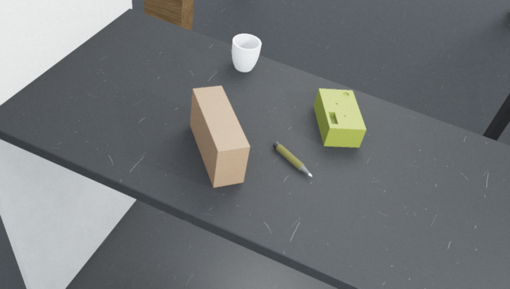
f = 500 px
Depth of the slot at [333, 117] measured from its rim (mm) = 13
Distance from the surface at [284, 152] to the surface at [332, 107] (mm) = 166
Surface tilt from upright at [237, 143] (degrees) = 90
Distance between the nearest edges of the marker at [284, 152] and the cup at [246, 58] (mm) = 261
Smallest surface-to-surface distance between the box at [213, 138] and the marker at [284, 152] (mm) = 96
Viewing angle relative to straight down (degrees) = 46
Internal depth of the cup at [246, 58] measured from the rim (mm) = 71
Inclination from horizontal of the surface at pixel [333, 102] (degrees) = 1
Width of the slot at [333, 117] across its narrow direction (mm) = 15
